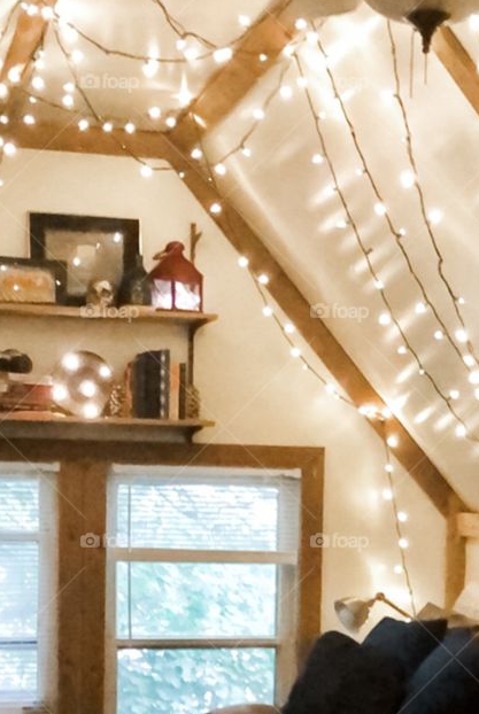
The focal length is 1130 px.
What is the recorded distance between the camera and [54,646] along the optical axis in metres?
4.67

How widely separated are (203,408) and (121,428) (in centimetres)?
40

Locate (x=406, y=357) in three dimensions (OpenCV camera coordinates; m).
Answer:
(0.69, 0.01, 4.67)

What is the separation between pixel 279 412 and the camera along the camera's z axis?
504 centimetres

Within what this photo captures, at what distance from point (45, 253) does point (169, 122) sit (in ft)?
2.53

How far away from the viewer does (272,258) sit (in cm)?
506

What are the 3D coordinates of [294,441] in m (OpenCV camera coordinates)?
(0.25, 0.38, 5.04)

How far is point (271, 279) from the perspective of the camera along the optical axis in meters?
5.04

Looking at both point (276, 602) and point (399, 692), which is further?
point (276, 602)

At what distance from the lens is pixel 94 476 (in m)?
4.75

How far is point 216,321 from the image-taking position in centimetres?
502

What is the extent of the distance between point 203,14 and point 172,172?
1.29m

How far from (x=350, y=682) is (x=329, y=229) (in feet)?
6.05

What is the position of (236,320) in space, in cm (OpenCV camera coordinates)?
(-1, -16, 504)

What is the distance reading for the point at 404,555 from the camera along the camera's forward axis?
5089mm

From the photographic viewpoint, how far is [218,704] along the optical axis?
16.0 feet

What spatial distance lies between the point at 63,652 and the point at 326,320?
185 centimetres

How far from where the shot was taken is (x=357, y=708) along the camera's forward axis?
328 centimetres

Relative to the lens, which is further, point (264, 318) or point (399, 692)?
point (264, 318)

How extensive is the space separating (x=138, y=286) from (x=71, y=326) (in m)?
0.34
